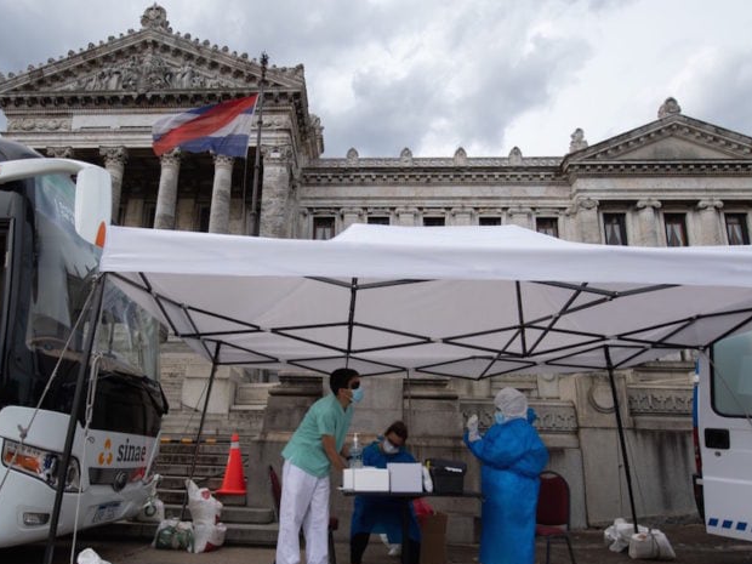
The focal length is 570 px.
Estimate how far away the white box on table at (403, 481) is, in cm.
462.1
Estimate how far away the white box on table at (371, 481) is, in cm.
463.7
